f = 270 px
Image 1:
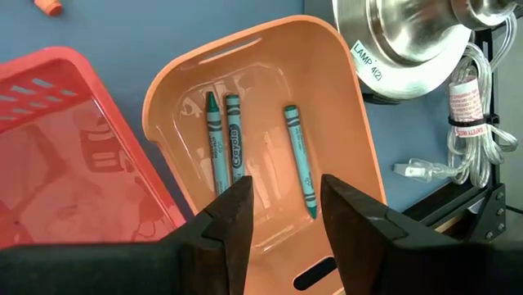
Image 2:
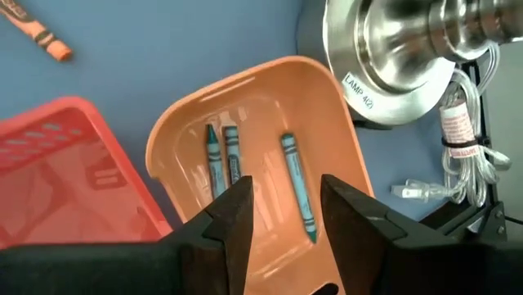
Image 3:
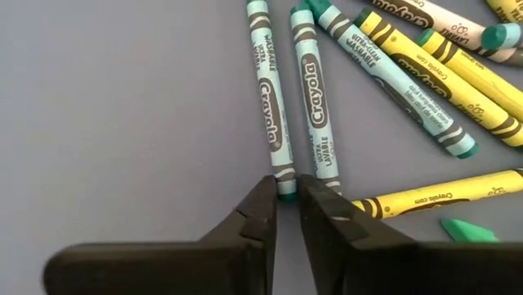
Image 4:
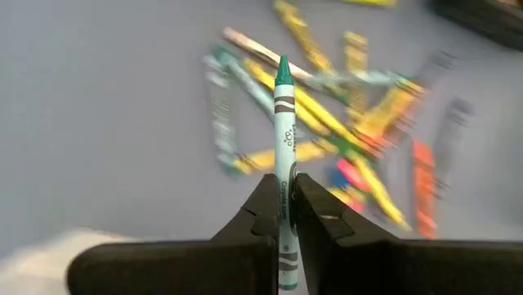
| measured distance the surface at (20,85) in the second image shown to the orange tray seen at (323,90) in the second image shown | 161 mm |
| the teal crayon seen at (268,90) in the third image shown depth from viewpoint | 105 mm |
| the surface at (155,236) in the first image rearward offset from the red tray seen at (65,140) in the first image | 27 mm |
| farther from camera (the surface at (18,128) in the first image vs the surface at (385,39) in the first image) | The surface at (385,39) in the first image |
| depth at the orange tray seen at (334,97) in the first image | 154 mm |
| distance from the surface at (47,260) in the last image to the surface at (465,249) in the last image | 247 mm |
